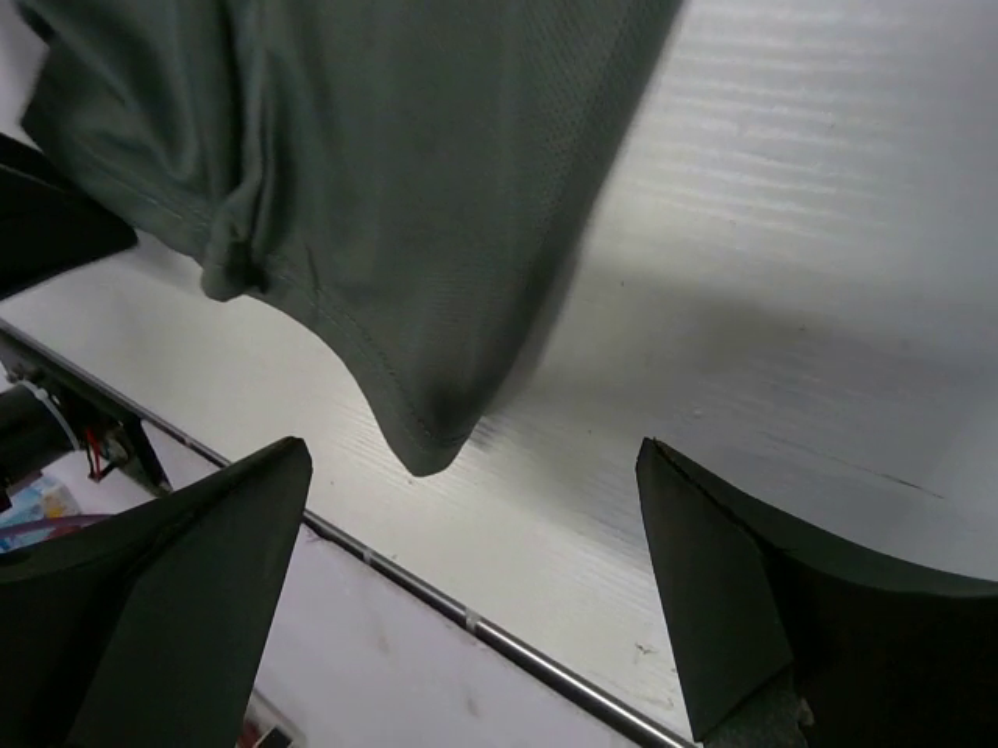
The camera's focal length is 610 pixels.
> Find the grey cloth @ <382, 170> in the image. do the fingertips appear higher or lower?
In the image, the fingertips appear lower than the grey cloth @ <382, 170>.
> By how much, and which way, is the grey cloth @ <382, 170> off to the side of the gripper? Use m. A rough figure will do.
For the grey cloth @ <382, 170>: 0.03 m left.
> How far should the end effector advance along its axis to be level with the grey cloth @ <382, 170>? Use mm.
I'd say 70 mm.
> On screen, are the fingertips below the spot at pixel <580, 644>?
No.
